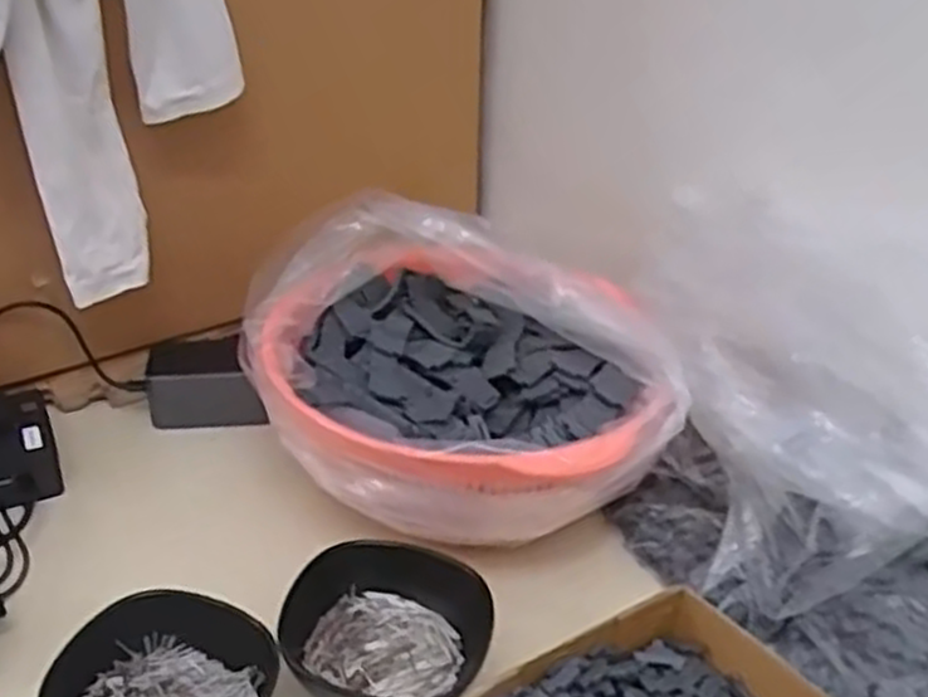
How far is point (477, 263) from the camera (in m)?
0.548
